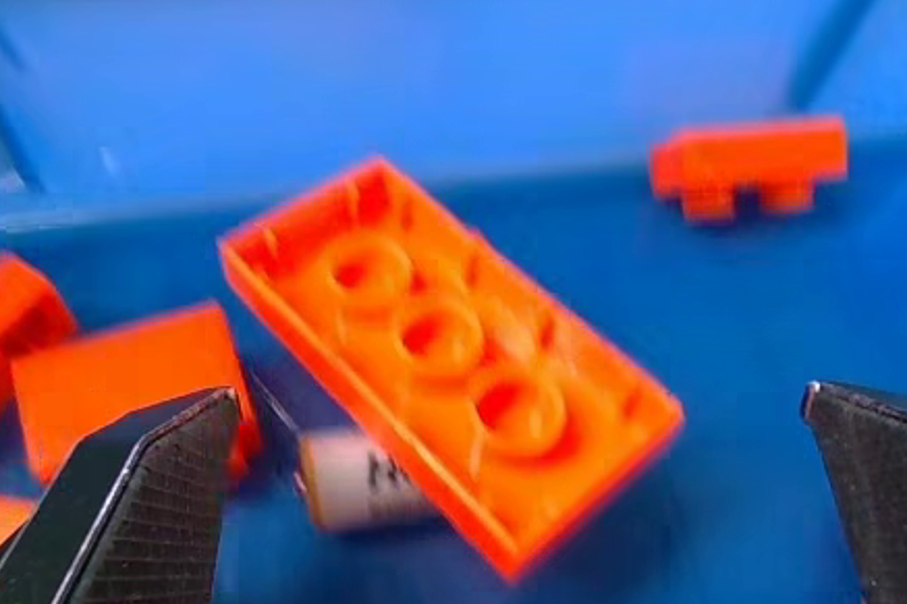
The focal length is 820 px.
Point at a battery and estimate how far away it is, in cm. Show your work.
Position in the image: (355, 488)
Edge pixels: (357, 429), (370, 528)
Size in pixels = sqrt((370 - 357)**2 + (528 - 429)**2) = 100 px
Actual size ~ 1.5 cm
Depth = focal length * actual size / size in pixels = 820 * 1.5 / 100 = 12.3 cm
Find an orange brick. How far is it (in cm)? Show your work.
Position in the image: (517, 420)
Edge pixels: (359, 423), (519, 272)
Size in pixels = sqrt((519 - 359)**2 + (423 - 272)**2) = 220 px
Actual size ~ 3.3 cm
Depth = focal length * actual size / size in pixels = 820 * 3.3 / 220 = 12.3 cm
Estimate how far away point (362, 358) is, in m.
0.119
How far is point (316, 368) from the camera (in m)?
0.122
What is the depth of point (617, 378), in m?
0.113
